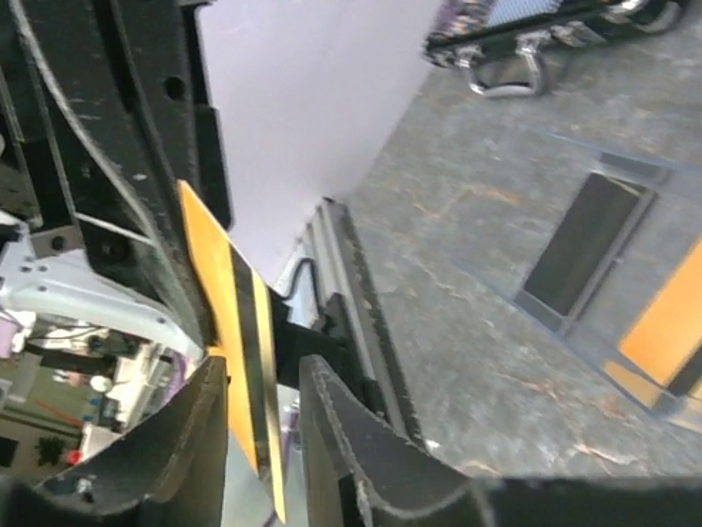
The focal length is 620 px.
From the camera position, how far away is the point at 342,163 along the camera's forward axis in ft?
2.784

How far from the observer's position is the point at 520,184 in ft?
1.612

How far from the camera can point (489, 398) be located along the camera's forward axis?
0.428m

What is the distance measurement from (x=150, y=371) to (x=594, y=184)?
1256 mm

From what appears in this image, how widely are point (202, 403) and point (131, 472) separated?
32 mm

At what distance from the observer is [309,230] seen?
2.857 ft

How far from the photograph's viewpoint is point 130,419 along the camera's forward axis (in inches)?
58.89

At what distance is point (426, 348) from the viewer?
516 mm

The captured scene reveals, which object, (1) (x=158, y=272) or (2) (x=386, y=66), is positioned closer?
(1) (x=158, y=272)

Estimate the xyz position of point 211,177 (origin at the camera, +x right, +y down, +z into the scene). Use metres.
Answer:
(-0.055, -0.034, 0.238)

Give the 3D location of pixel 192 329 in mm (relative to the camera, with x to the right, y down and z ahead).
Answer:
(-46, 19, 172)

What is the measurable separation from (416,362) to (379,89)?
40.9cm

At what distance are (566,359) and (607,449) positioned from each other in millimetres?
63

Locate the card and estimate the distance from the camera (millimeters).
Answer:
[237, 308], 152 millimeters

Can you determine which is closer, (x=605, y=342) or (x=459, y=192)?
(x=605, y=342)

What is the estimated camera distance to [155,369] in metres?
1.417

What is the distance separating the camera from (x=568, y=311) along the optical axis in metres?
0.398

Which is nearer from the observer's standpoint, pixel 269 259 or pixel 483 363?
pixel 483 363
